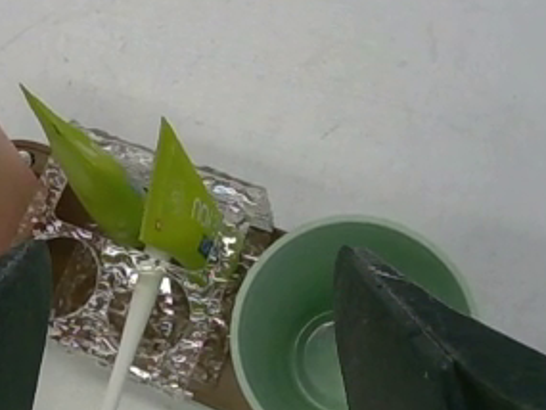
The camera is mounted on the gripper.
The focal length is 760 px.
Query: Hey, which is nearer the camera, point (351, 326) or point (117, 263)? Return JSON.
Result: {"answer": "point (351, 326)"}
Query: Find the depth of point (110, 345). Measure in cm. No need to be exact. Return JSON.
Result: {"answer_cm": 32}
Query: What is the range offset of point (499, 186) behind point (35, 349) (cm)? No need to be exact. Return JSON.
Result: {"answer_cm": 30}
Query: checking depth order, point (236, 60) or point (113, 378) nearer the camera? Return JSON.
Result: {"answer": "point (113, 378)"}
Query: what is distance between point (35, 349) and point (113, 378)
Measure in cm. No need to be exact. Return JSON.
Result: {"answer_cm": 17}
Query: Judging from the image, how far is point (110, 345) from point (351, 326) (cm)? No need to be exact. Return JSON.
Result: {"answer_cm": 21}
